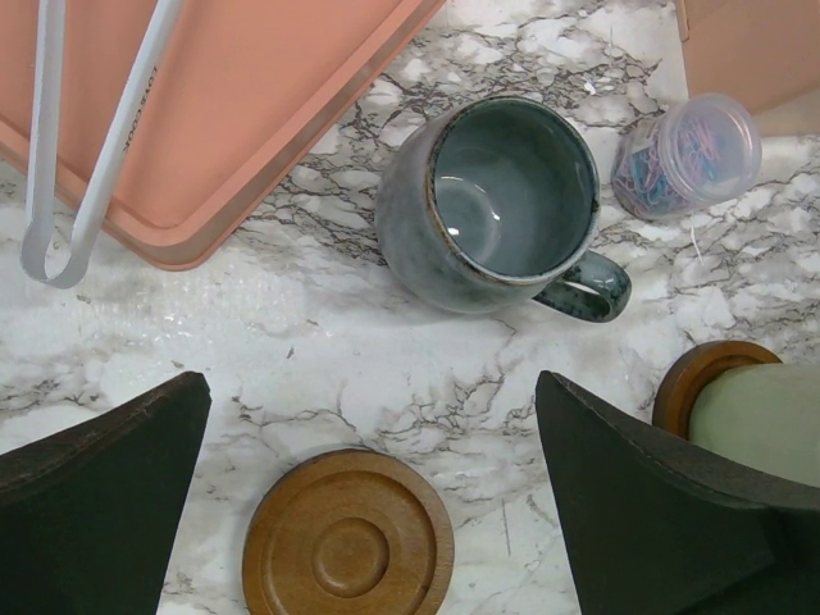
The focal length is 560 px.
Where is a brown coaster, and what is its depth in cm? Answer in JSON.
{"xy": [349, 543], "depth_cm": 28.6}
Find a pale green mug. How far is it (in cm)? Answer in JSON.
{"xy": [789, 419], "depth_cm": 26.7}
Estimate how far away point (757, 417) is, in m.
0.28
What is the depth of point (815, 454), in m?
0.25
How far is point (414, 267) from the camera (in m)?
0.25
